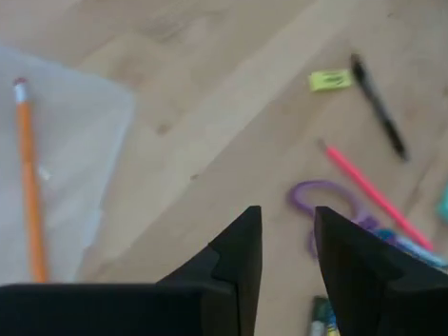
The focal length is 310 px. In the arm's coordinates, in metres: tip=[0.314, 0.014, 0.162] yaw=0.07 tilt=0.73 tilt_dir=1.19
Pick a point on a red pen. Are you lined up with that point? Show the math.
Red pen: pixel (369, 194)
Where the gripper would land if lowered straight down: (203, 245)
Error right in the image ≈ 0.172 m
Error up in the image ≈ 0.054 m
Image right, in the arm's axes = (cos(yaw), sin(yaw)) = (cos(0.07), sin(0.07)) = (0.998, 0.070)
Image up, in the arm's axes = (-sin(yaw), cos(yaw)) = (-0.070, 0.998)
Move = error right × image right + error up × image up = 0.172 × (0.998, 0.070) + 0.054 × (-0.070, 0.998) = (0.168, 0.066) m
New position = tip + move = (0.314, 0.014) + (0.168, 0.066) = (0.482, 0.080) m
Distance to move = √(0.168² + 0.066²) = 0.180 m
Lined up (within 0.02 m)? 0.180 ≥ 0.02, so no
